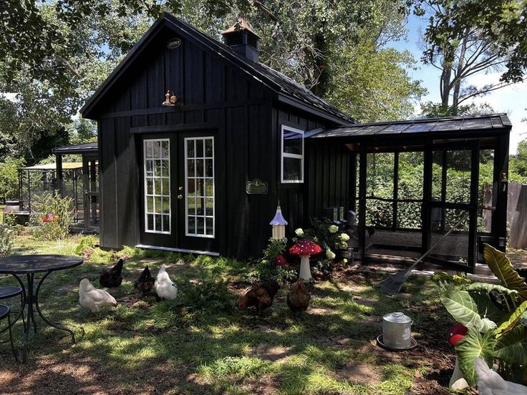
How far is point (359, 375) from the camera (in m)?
2.891
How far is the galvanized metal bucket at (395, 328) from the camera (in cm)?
329.1
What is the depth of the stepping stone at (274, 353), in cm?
327.1
